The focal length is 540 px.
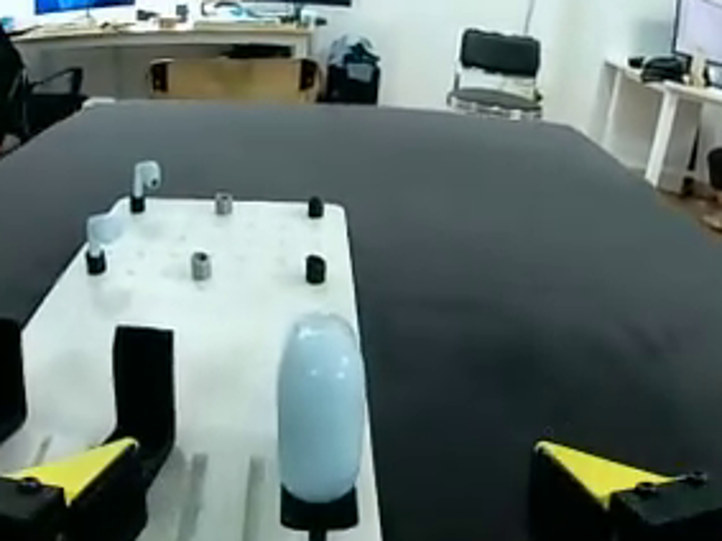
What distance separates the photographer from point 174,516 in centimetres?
14.8

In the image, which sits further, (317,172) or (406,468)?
(317,172)

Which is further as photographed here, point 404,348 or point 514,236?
point 514,236

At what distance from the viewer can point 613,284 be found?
0.316 meters

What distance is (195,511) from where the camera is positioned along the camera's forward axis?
15.1 centimetres

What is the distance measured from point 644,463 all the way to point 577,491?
0.427 ft

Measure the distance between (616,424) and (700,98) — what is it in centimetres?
236.8

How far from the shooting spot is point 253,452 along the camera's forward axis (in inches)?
6.97

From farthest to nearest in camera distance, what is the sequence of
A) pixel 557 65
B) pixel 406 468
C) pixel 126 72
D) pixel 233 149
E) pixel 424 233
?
pixel 557 65 → pixel 126 72 → pixel 233 149 → pixel 424 233 → pixel 406 468

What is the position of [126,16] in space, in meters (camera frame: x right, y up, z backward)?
(-1.150, 1.253, -2.261)

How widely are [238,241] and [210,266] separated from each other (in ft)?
0.142

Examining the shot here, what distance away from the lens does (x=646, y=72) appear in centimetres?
204.2

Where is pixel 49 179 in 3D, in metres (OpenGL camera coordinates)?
(-0.260, 0.075, -0.392)

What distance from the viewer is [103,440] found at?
170mm

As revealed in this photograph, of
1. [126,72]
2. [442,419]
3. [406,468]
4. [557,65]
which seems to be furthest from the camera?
[557,65]

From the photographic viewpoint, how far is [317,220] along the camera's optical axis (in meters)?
0.348

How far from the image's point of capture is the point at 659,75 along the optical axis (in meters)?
2.021

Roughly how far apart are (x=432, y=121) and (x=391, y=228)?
0.331 meters

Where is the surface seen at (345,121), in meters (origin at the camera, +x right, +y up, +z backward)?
(-0.017, 0.171, -0.602)

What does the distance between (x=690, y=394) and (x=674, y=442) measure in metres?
0.041

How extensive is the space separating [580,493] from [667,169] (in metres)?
3.341

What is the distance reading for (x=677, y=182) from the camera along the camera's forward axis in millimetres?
2860

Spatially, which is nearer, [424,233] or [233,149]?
[424,233]
